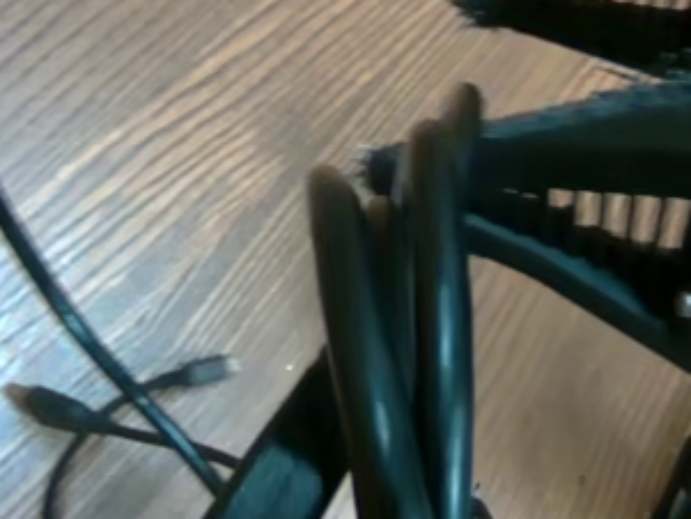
Q: Range to pixel (141, 301)? Reply in plain English.
A: Approximately 36.2 cm.
Q: dist pixel (311, 322) to pixel (102, 327)? Reply in plain English.
A: roughly 9.8 cm
Q: camera to pixel (102, 327) distance pls
Reply in plain English.
A: 35.4 cm, roughly.
Q: If I'm looking through this camera, how far away is pixel (311, 322)? Reply in plain English.
A: 38.7 cm, roughly.
Q: How much is the distance from pixel (572, 44) to pixel (81, 120)? Reply in plain English.
A: 26.6 cm
Q: pixel (24, 375) further than 76 cm from cam
True or false?
A: False.
Q: What's the z-distance of pixel (81, 120) from the camera? Reply in plain English.
A: It's about 37.4 cm away.
Q: How far do you reckon pixel (177, 10) is from pixel (141, 301)? Reply in plain English.
A: About 15.7 cm apart.
